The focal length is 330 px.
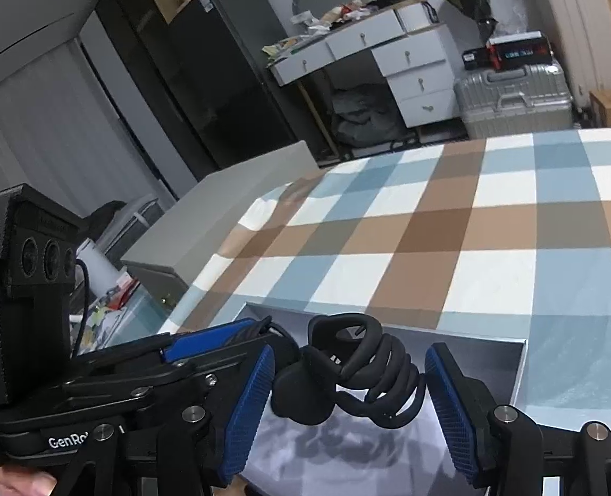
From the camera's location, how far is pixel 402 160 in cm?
44.0

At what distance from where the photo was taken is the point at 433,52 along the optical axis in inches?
48.30

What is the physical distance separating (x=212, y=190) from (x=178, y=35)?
1818mm

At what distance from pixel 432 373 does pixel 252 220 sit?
44.6cm

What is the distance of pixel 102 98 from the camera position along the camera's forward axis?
2.58 m

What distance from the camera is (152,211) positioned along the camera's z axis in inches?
66.06

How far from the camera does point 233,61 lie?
1746 mm

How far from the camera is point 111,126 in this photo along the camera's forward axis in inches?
108.88

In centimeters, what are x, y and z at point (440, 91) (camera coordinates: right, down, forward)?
(61.5, -76.0, 134.6)

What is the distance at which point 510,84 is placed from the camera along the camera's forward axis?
940mm

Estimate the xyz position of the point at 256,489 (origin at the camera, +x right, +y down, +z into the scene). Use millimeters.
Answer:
(-25, 103, 113)

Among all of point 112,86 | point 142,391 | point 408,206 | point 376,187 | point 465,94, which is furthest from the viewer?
point 112,86

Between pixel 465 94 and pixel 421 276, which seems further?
pixel 465 94

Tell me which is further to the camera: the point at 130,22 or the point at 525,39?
the point at 130,22

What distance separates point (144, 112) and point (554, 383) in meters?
3.21

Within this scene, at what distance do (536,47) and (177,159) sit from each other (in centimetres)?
282.9

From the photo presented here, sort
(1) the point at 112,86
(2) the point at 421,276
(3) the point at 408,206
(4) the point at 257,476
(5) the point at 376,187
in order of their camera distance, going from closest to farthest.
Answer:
1. (4) the point at 257,476
2. (2) the point at 421,276
3. (3) the point at 408,206
4. (5) the point at 376,187
5. (1) the point at 112,86

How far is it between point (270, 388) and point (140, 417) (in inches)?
2.05

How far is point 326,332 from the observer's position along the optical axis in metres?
0.11

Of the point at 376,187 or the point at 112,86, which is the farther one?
the point at 112,86

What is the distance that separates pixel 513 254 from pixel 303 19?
71.32 inches

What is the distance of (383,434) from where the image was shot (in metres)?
0.16

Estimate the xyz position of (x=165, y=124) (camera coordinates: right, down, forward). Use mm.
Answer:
(-1253, -1077, 2560)
